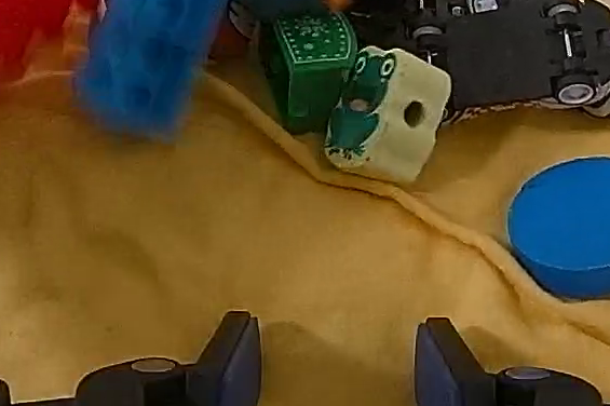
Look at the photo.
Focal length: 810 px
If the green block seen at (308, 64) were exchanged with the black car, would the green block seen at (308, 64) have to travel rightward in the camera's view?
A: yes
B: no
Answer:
A: yes
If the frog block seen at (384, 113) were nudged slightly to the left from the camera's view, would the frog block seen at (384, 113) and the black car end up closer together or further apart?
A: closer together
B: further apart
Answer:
B: further apart
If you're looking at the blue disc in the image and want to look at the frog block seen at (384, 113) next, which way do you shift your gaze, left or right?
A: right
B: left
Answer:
B: left
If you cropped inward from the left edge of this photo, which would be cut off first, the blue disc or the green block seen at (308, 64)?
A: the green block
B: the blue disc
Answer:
A: the green block
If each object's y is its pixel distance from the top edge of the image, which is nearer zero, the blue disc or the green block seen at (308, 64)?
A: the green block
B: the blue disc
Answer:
A: the green block
